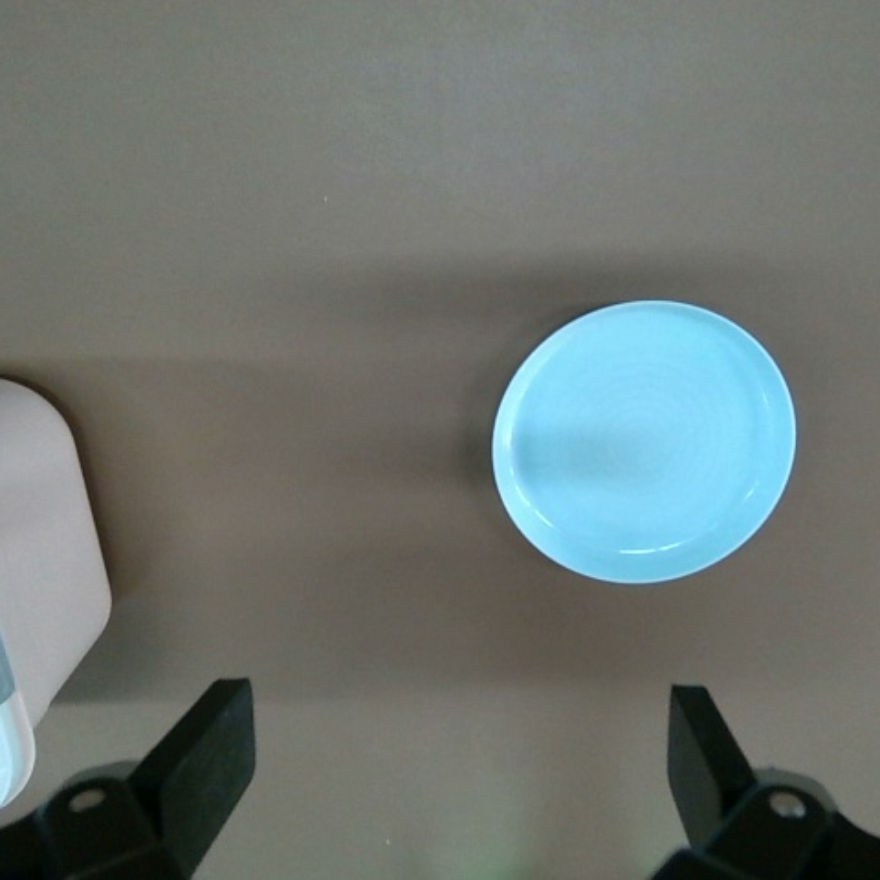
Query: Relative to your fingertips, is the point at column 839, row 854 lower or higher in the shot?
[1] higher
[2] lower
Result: 2
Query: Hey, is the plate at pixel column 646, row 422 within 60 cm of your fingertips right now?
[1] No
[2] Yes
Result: 2
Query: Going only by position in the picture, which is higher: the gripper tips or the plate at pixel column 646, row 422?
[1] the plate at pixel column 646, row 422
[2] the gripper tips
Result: 1
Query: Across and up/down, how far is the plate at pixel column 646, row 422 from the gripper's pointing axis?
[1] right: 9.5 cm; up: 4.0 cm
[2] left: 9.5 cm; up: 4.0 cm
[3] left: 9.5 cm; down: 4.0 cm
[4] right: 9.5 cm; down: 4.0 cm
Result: 1
